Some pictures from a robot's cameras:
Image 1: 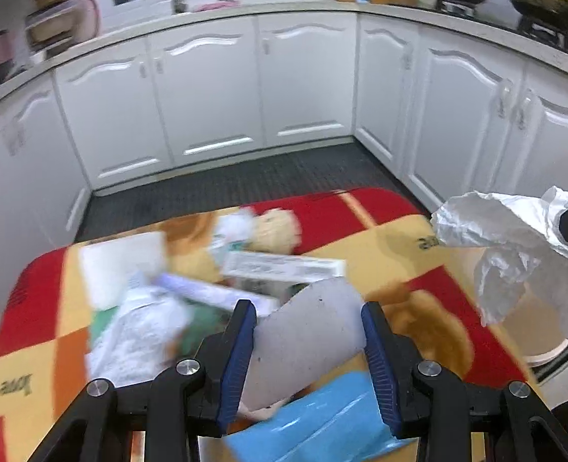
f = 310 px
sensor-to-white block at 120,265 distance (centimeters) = 24.6
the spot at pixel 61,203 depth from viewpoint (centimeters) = 102.2
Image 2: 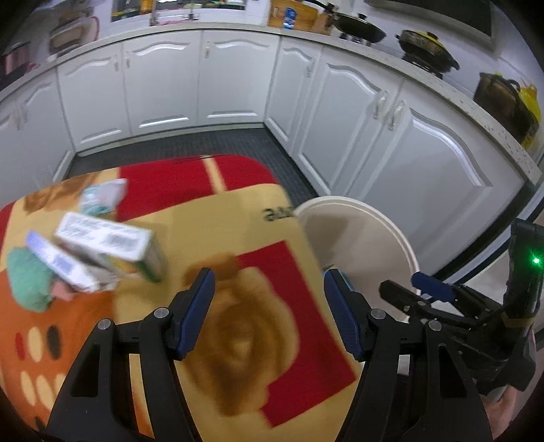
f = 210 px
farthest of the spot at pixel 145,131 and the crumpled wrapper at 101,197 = spot at pixel 145,131
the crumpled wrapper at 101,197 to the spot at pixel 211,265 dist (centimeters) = 14.7
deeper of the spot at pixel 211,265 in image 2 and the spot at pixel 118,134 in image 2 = spot at pixel 118,134 in image 2
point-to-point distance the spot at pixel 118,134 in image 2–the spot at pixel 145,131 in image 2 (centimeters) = 18.7
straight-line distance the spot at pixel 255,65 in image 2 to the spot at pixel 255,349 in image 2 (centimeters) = 136.3
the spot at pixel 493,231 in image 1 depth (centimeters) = 14.1
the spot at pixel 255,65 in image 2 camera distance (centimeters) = 100.8
